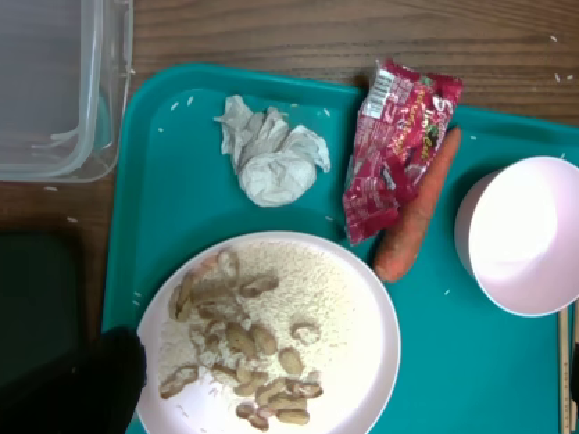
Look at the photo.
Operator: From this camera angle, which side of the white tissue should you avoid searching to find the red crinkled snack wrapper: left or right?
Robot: left
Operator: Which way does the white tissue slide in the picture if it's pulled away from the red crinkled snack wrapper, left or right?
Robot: left
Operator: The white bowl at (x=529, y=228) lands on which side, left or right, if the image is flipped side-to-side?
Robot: left
